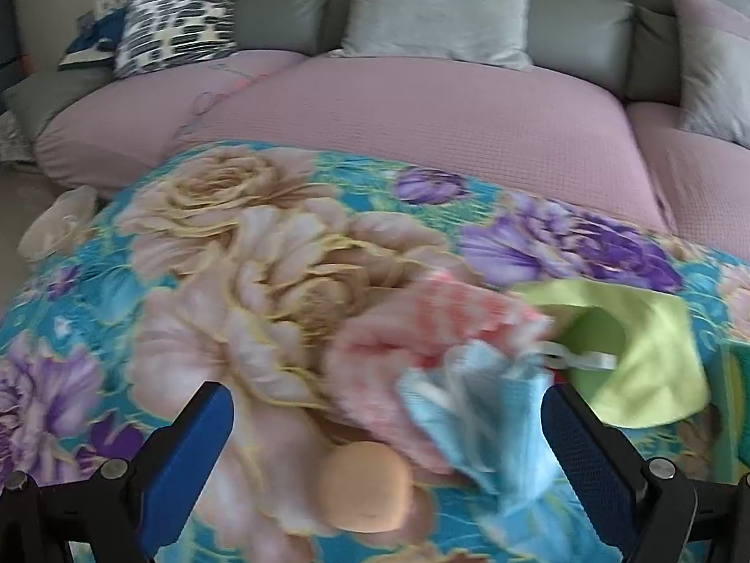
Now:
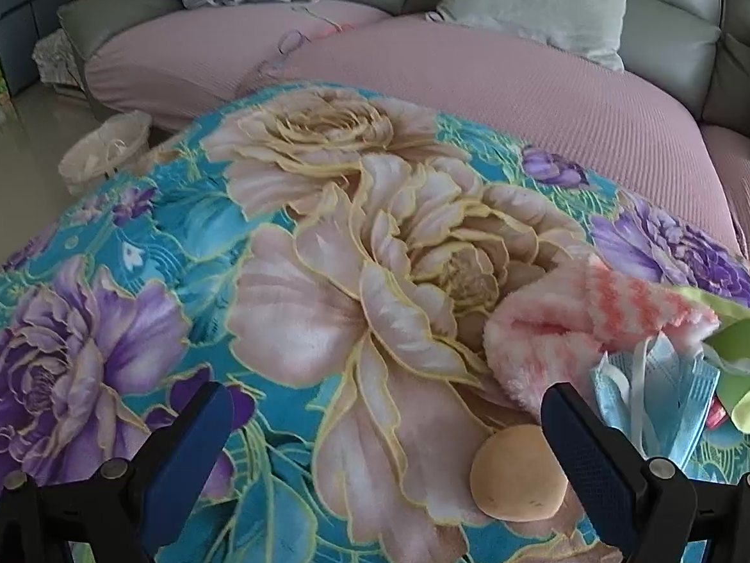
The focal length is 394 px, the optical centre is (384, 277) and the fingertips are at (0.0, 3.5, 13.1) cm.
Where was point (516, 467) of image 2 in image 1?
[343, 480]
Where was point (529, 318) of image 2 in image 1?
[364, 340]
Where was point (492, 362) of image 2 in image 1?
[329, 386]
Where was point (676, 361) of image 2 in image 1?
[505, 365]
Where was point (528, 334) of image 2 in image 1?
[360, 356]
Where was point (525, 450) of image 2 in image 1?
[353, 464]
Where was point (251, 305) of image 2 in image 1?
[145, 357]
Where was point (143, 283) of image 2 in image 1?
[70, 348]
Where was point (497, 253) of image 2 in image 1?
[353, 282]
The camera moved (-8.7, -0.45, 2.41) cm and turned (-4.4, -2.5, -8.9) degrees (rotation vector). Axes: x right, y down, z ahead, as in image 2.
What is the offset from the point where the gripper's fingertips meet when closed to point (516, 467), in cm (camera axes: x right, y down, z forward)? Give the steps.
Match in image 1: (343, 480)
Lens distortion: too large to triangulate
Estimated depth: about 16.2 cm
Right of the camera: about 6.2 cm
Down from the camera: about 8.9 cm
From the fingertips = (right, down, depth) - fingertips = (6.2, 8.9, 16.2) - (0.0, 3.5, 13.1) = (6.2, 5.4, 3.1) cm
Between the fingers? no
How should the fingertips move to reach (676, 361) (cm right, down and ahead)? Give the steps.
Match in image 1: (505, 365)
Lens distortion: too large to triangulate
Estimated depth: about 14.7 cm
Right of the camera: about 13.9 cm
Down from the camera: about 4.0 cm
From the fingertips = (right, down, depth) - fingertips = (13.9, 4.0, 14.7) - (0.0, 3.5, 13.1) = (13.9, 0.5, 1.6) cm
Between the fingers? no
